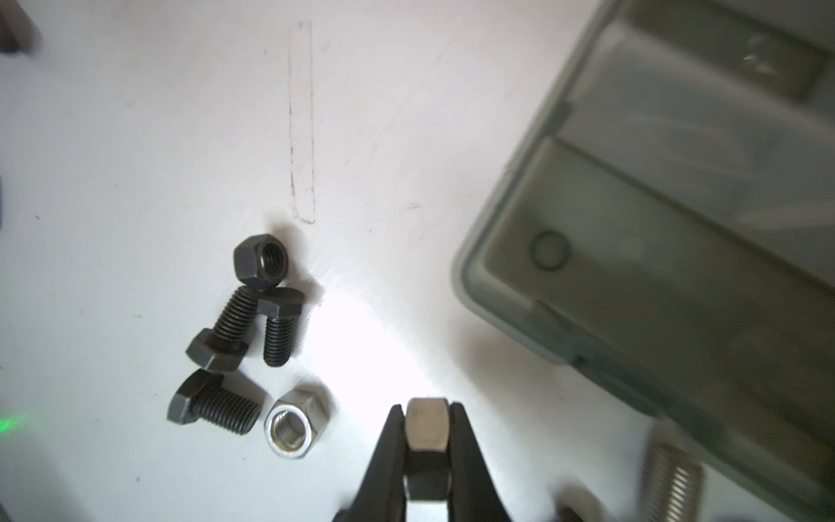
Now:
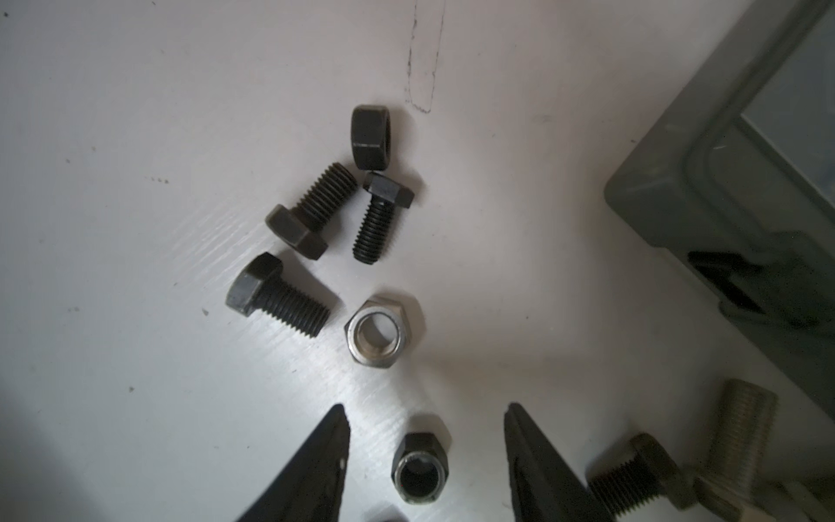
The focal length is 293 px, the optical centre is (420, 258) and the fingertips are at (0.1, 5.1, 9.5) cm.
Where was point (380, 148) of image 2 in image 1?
[258, 276]
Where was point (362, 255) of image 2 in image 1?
[270, 362]
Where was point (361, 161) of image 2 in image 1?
[252, 286]
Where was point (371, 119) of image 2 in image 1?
[246, 255]
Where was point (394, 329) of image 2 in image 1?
[303, 422]
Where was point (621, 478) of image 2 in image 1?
out of view
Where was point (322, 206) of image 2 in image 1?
[230, 328]
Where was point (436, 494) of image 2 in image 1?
out of view
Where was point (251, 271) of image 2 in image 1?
[181, 392]
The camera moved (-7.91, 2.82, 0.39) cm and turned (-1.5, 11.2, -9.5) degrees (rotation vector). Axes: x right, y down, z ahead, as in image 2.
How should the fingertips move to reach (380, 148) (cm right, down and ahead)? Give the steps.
Match in image 1: (258, 276)
Lens distortion: small
Corrected for the turn = (258, 276) rotated by (1.5, -11.2, 9.5) degrees = (173, 234)
Parallax in x = 173 - 380 = -207 px
Pixels from centre = 173 - 420 = -247 px
Depth = (focal length * move right - pixels from centre * move ahead) / parallax = (293 * (-7.91) - (-247) * 0.39) / (-207) = (-2317.63 - (-96.33)) / (-207) = -2221.3 / (-207) = 10.7 cm
Right of the camera: about -1.5 cm
Down from the camera: about -3.8 cm
Offset = (right, down, depth) - fingertips = (-1.5, -3.8, 10.7) - (0.1, 5.1, 9.5) = (-1.6, -8.9, 1.2) cm
Between the fingers? no
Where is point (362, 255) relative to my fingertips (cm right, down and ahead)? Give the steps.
Match in image 1: (270, 362)
Lens distortion: small
Corrected for the turn = (270, 362) rotated by (1.5, -11.2, 9.5) degrees = (173, 333)
Parallax in x = 173 - 362 = -189 px
Pixels from centre = 173 - 420 = -247 px
Depth = (focal length * move right - pixels from centre * move ahead) / parallax = (293 * (-7.91) - (-247) * 0.39) / (-189) = (-2317.63 - (-96.33)) / (-189) = -2221.3 / (-189) = 11.8 cm
Right of the camera = (x - centre x) * depth / focal length = (362 - 420) * 11.8 / 293 = -2.3 cm
Down from the camera = (y - centre y) * depth / focal length = (255 - 258) * 11.8 / 293 = -0.1 cm
Offset = (right, down, depth) - fingertips = (-2.3, -0.1, 11.8) - (0.1, 5.1, 9.5) = (-2.4, -5.2, 2.3) cm
Between the fingers? no
